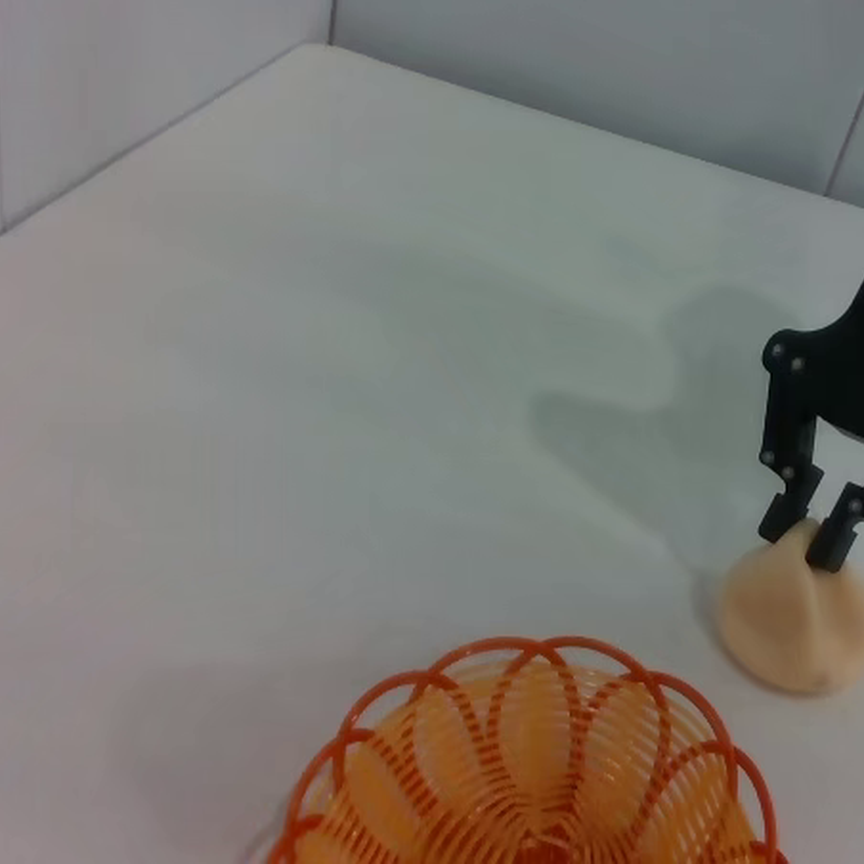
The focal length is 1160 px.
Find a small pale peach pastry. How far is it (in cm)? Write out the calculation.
Position in the image: (799, 616)
Opposite edges: (744, 556), (853, 682)
Size in pixels = √((853 − 744)² + (682 − 556)²) = 167 px
Physical size ≈ 6.2 cm
Distance = focal length × physical size ÷ size in pixels = 1160 × 6.2 ÷ 167 = 43.1 cm
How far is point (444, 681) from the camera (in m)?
0.359
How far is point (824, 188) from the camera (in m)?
0.859
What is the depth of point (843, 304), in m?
0.713
